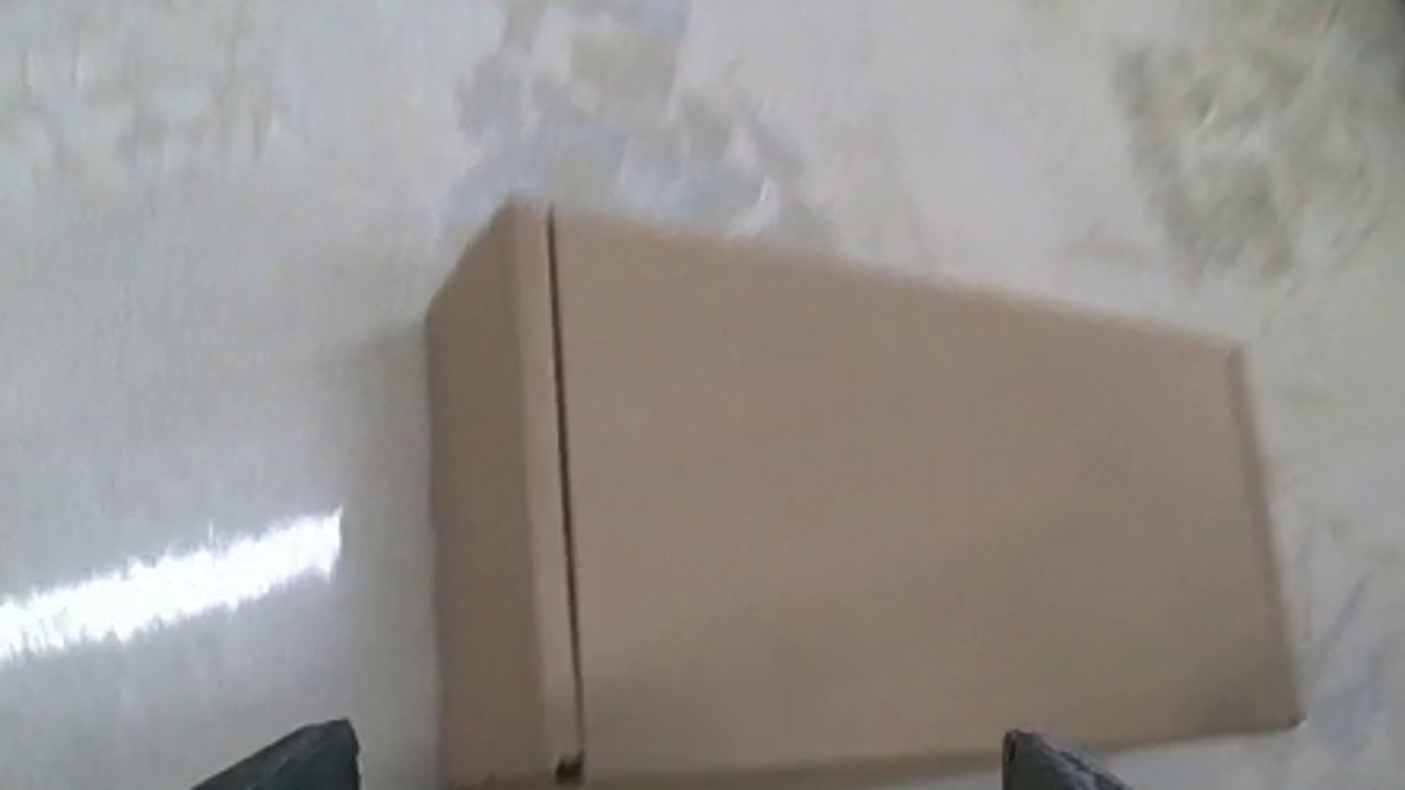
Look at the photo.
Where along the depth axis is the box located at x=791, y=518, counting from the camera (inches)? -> 8.3 inches
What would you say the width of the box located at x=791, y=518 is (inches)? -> 3.6 inches
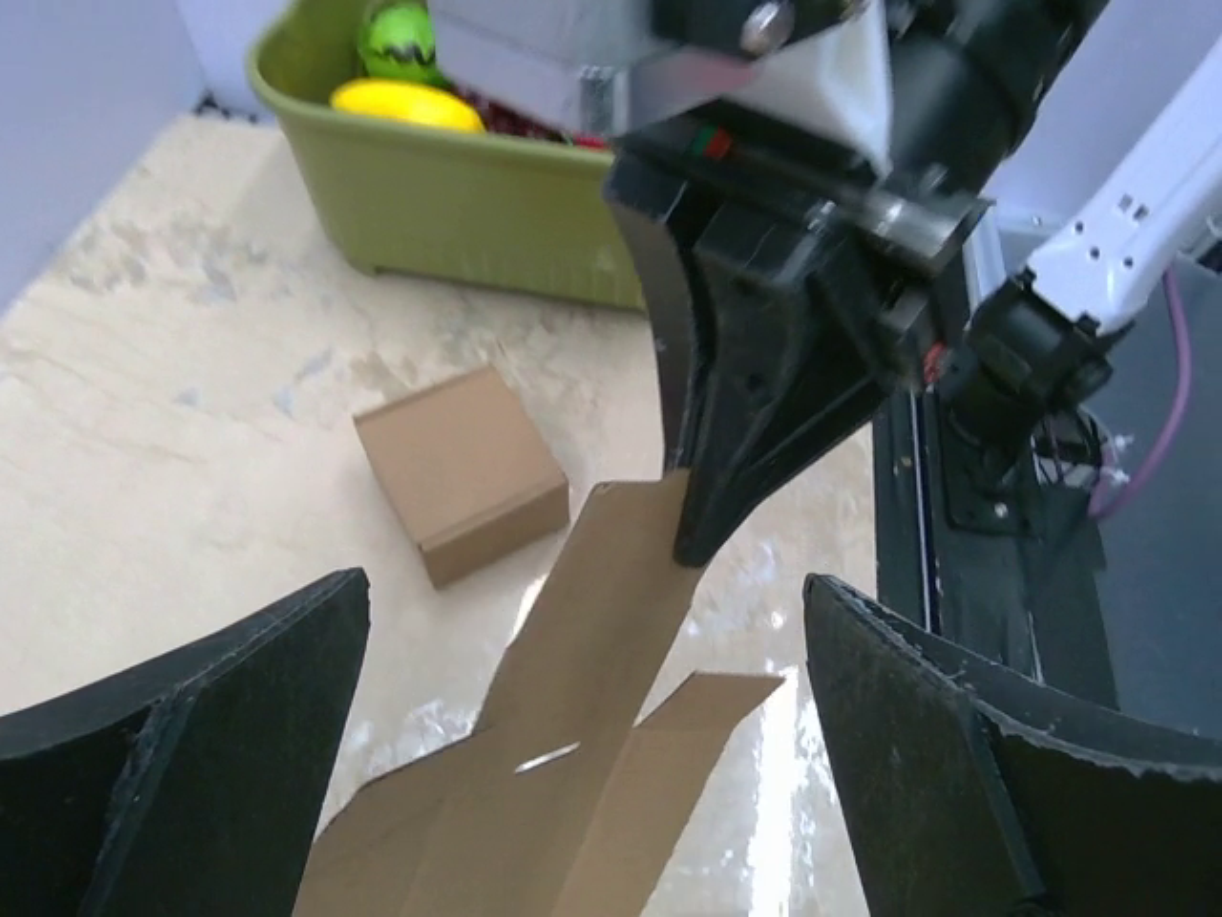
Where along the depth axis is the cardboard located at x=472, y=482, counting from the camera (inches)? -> 18.3 inches
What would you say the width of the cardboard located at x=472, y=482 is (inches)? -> 4.0 inches
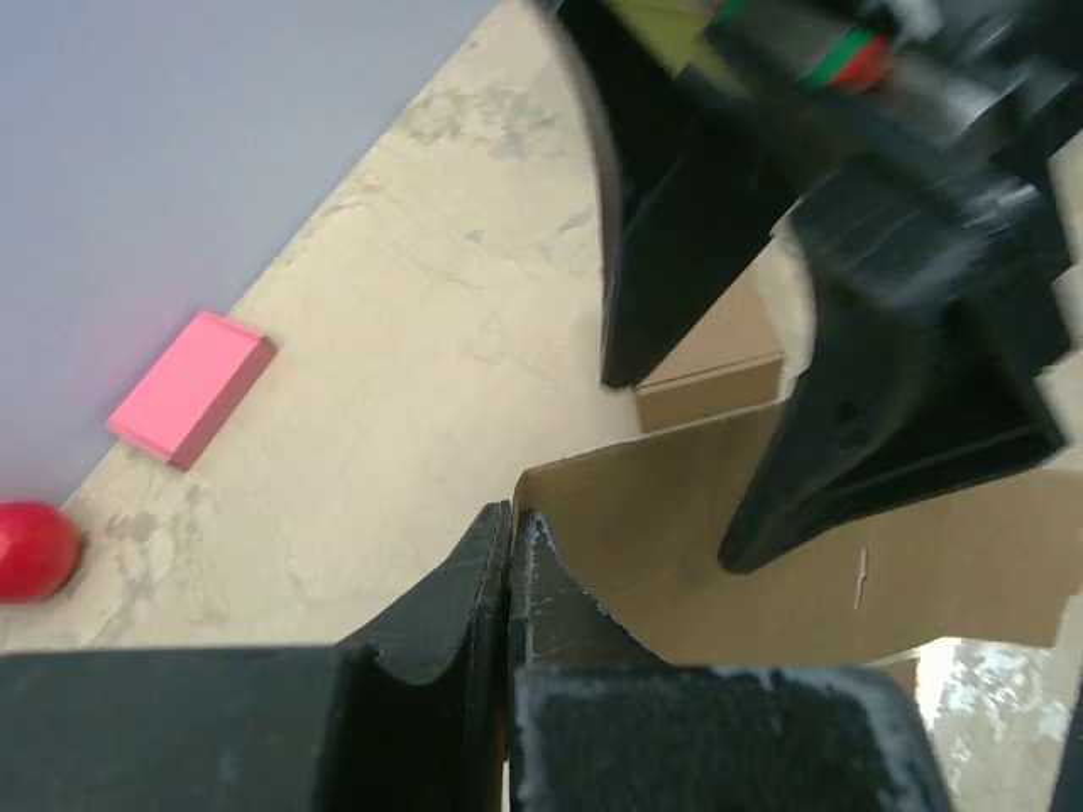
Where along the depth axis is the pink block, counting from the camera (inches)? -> 21.4 inches
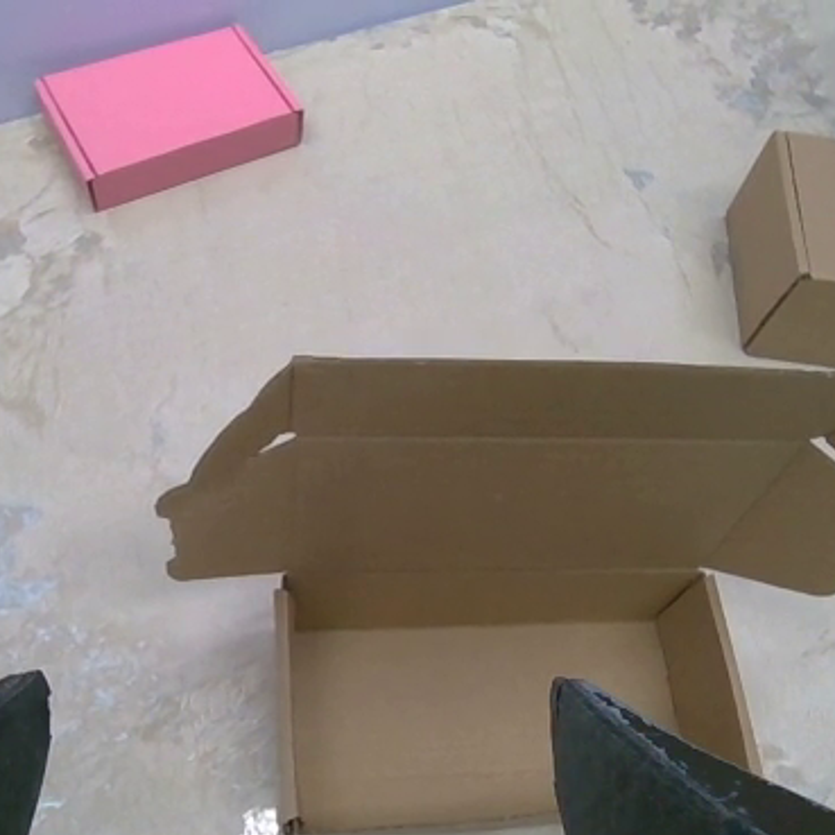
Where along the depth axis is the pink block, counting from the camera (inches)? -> 19.1 inches
